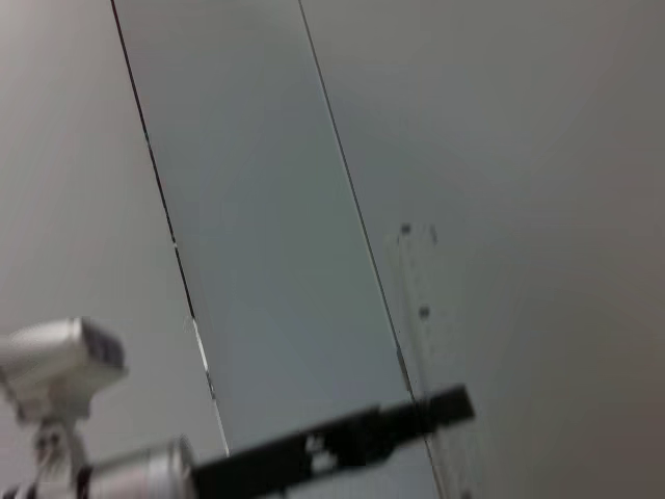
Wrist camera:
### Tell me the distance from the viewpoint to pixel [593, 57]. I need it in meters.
0.414 m

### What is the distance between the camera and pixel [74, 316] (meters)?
0.805 m

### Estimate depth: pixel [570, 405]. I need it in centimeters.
47.2 cm

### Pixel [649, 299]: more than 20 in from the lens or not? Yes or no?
No

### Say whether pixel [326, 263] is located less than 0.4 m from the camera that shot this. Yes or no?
No

